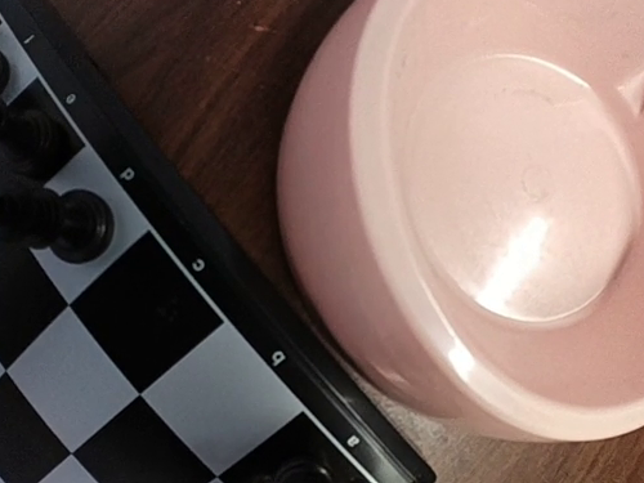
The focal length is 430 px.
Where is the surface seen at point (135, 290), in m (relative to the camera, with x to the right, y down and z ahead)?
(-0.049, 0.012, 0.107)

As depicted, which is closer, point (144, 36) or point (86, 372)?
point (86, 372)

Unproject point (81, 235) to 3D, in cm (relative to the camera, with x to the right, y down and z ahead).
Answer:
(-5.9, -0.2, 9.6)

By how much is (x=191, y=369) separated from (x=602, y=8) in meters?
0.16

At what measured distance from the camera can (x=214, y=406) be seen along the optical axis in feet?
0.35

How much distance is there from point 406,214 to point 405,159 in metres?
0.04

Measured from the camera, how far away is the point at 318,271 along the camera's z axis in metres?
0.10

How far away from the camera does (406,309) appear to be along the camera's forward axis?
79mm

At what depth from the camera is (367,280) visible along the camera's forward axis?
0.08 m

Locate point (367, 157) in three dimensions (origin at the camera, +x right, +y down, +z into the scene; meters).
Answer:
(0.009, -0.016, 0.080)

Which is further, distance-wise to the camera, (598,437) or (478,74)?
(478,74)

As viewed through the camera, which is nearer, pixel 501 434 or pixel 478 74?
pixel 501 434

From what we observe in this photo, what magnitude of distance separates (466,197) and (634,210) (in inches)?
2.82

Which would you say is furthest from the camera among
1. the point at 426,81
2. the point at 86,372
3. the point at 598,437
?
the point at 426,81

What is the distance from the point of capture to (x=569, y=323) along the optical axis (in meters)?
0.12

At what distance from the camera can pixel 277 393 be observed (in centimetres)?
10.9

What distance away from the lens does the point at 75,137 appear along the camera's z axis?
0.352 ft

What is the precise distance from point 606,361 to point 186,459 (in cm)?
12.2

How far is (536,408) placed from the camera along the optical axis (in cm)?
8.1

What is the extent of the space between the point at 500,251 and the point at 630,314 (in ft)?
0.17

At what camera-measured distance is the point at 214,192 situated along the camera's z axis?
0.416ft

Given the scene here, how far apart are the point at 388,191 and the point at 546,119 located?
0.09m

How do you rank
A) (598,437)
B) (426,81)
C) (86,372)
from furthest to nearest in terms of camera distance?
(426,81)
(86,372)
(598,437)
